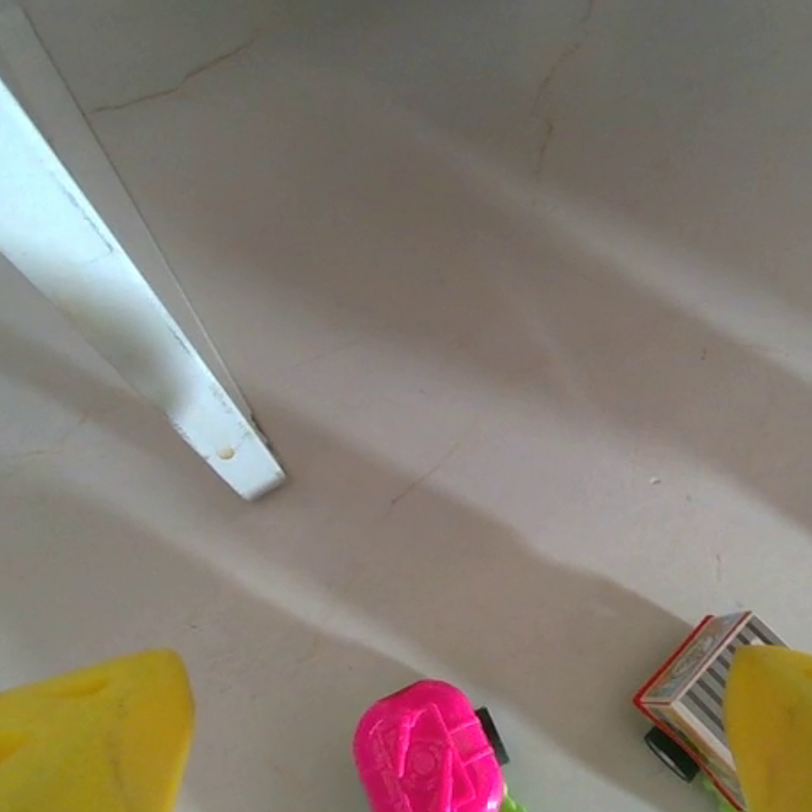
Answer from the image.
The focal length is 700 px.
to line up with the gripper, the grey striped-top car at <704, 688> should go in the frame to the left.
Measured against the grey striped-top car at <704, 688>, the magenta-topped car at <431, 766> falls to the left in the image.
